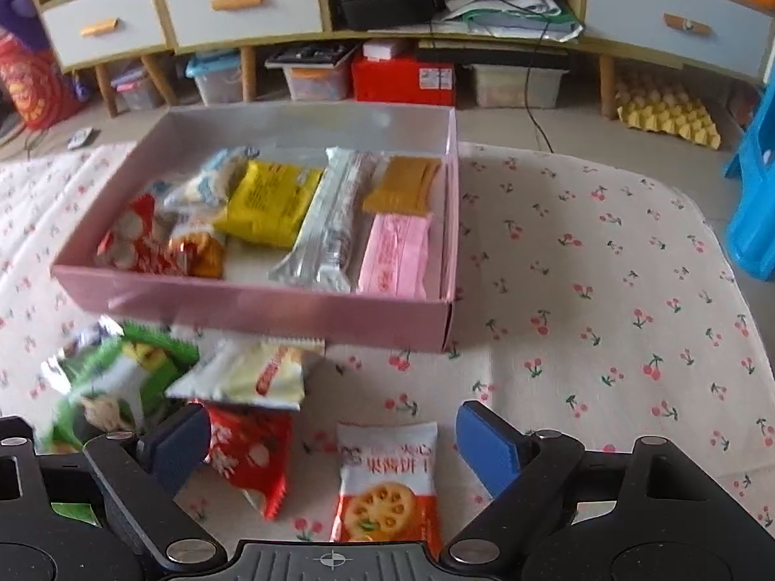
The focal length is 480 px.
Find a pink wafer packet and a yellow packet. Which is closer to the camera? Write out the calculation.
Pink wafer packet: pixel (396, 248), depth ≈ 27.8 cm
Yellow packet: pixel (270, 202), depth ≈ 31.9 cm
Comparison: 27.8 < 31.9
Closer: pink wafer packet
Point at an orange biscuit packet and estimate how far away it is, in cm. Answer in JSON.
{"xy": [389, 503], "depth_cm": 20.2}
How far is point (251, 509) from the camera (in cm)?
21.5
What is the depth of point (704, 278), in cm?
26.8
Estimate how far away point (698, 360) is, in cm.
23.1
